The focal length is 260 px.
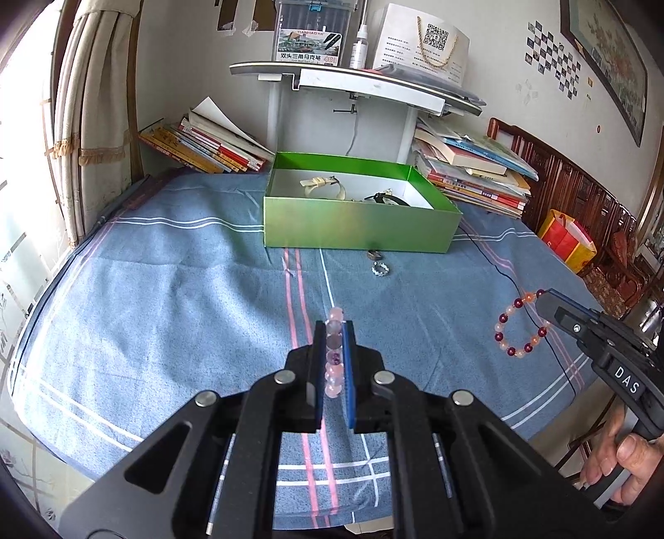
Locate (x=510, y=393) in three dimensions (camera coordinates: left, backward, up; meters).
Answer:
(-0.189, -0.193, -0.137)

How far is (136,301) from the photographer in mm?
223

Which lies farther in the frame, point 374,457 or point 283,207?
point 283,207

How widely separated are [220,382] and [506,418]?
0.27 m

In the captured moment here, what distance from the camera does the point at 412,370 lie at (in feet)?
0.70

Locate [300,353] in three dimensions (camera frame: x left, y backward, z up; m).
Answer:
(0.012, -0.095, -0.035)

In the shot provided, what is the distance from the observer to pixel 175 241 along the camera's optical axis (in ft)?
1.01

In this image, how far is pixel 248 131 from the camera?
22.85 inches

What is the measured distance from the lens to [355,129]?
62.8 centimetres

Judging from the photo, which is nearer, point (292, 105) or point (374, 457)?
point (374, 457)

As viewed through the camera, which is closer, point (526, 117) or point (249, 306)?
point (249, 306)

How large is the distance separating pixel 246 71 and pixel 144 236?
300 mm

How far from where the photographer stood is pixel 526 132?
0.65 metres

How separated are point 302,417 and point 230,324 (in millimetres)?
187

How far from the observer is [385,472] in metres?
0.14

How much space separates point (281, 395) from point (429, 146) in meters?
0.62

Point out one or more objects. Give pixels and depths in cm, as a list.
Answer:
- green box (357,226): 32.2 cm
- blue cloth (174,290): 24.5 cm

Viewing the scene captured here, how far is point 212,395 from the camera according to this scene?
2.62 inches
